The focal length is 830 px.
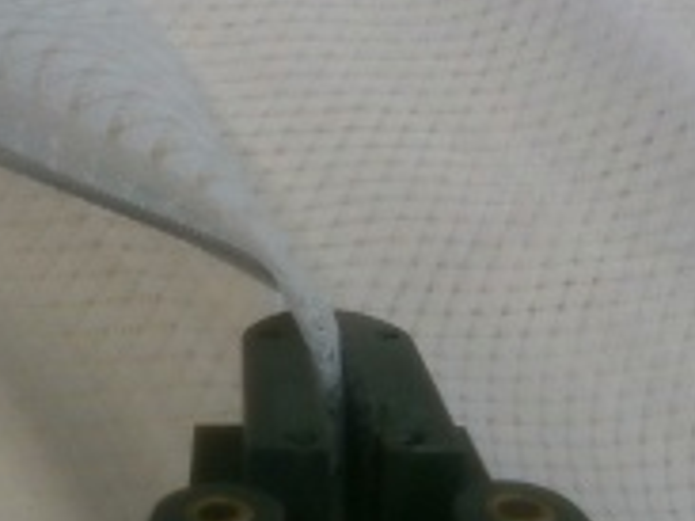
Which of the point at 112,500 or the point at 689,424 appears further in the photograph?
the point at 689,424

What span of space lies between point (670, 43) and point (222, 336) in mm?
163

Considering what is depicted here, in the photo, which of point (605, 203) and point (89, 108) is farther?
point (605, 203)

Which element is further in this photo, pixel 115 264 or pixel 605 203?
pixel 605 203

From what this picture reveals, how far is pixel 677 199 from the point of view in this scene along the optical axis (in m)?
0.225

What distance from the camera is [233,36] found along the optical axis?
21.0 centimetres

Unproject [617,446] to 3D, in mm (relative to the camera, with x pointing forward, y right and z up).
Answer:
(188, 59, -41)

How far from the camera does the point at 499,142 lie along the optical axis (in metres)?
0.221

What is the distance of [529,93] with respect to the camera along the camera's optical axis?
0.231m

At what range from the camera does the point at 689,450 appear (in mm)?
194

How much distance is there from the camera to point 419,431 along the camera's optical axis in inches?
3.15

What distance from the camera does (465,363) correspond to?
7.33 inches

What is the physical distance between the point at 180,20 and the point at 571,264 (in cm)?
11.3

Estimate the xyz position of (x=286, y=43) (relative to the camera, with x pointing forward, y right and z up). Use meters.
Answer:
(0.214, -0.016, 0.055)

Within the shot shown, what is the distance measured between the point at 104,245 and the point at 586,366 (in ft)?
0.367

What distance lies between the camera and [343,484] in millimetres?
87

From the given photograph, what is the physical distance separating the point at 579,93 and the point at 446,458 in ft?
0.581
